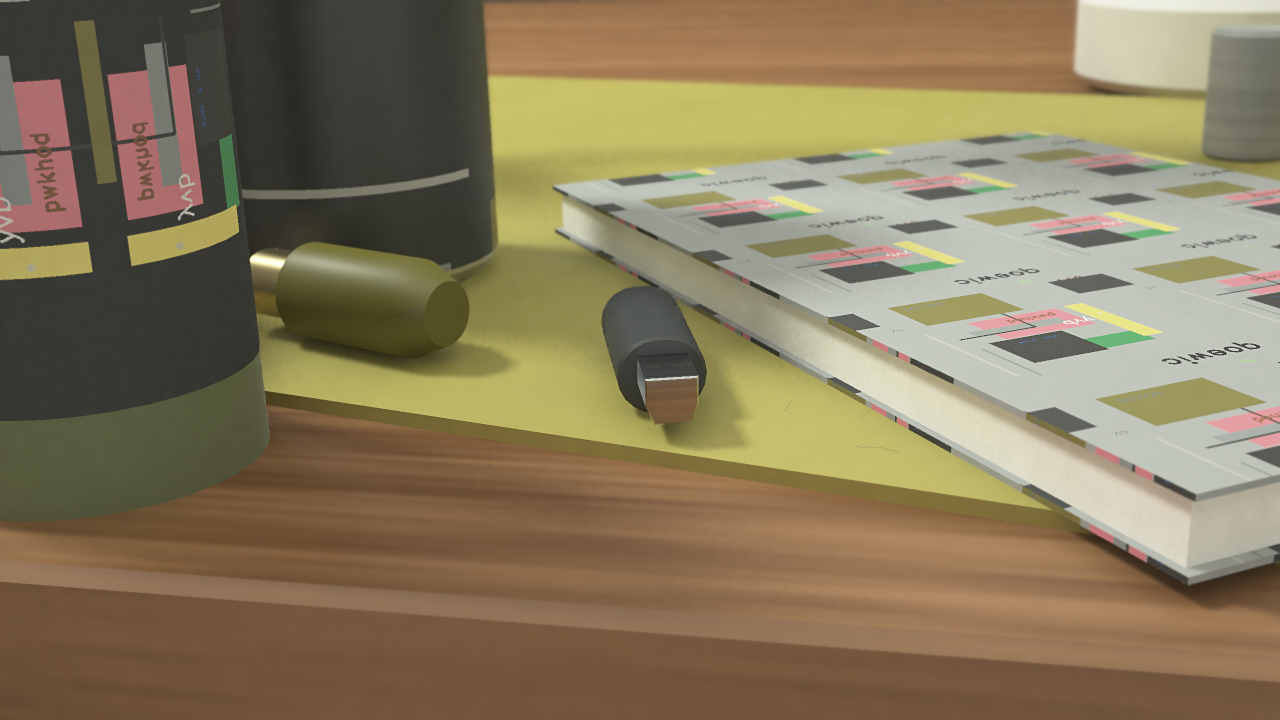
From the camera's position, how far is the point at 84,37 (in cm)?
18.8

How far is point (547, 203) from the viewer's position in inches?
15.23

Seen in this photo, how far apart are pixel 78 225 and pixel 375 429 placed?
0.06 metres

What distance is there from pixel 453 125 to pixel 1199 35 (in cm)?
32.8

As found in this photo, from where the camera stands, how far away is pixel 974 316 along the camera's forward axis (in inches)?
9.28

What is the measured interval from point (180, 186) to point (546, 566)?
74 mm

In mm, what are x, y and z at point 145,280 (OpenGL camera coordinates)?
(-68, 11, -200)

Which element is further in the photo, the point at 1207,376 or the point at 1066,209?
the point at 1066,209

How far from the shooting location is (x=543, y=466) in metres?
0.22

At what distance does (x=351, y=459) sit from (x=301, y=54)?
0.304ft

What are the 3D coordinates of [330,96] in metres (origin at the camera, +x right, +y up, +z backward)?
(-0.059, 0.050, -0.279)

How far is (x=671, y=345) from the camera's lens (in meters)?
0.23

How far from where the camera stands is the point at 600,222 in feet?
1.08

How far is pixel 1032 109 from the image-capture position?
514 millimetres

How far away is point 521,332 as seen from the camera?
0.28 meters

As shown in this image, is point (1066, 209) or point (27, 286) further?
point (1066, 209)

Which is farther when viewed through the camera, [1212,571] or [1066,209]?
[1066,209]
